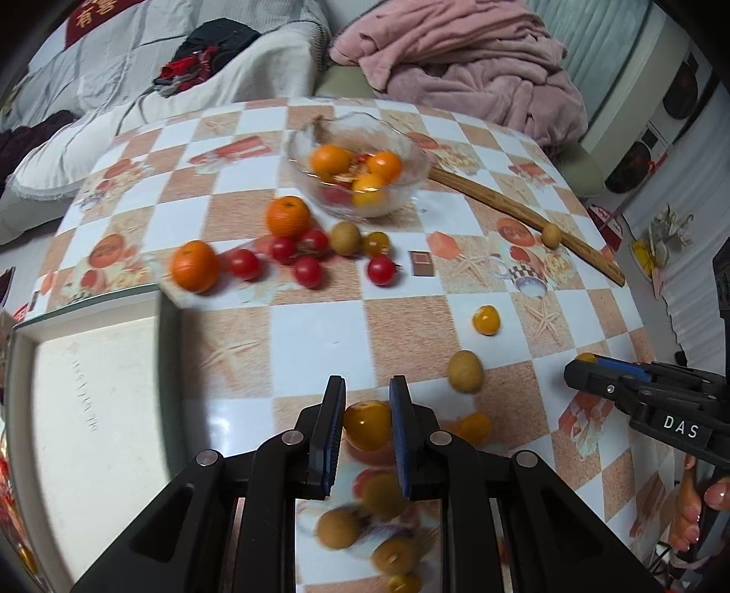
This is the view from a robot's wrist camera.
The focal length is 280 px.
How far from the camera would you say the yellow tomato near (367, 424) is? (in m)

0.107 m or so.

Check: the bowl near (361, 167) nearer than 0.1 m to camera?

No.

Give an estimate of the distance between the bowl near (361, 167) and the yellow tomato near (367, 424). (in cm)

~21.9 cm

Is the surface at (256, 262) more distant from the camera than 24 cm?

No.

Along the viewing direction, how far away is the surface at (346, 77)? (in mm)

The depth is 543 mm.

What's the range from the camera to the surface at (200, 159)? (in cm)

25.2 cm or so.

